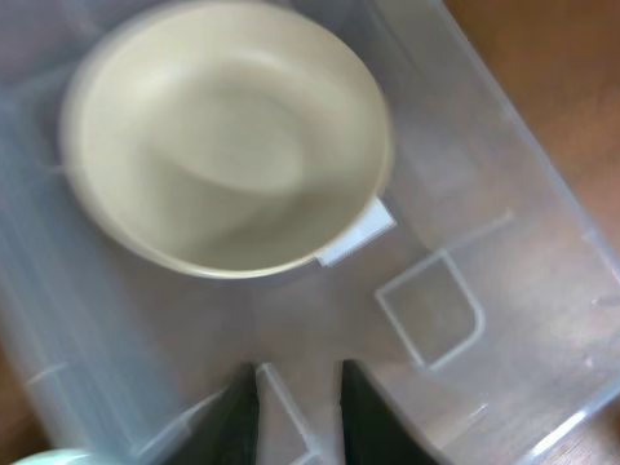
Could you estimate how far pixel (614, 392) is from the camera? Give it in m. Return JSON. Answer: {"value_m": 0.358}
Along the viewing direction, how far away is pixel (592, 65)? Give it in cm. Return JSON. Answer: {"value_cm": 42.0}
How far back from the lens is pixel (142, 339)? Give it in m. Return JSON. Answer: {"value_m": 0.307}
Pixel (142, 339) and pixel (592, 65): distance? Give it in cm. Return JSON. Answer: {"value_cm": 48.8}
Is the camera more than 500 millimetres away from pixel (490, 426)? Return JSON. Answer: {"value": false}
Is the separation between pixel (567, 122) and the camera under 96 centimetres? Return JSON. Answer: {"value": true}
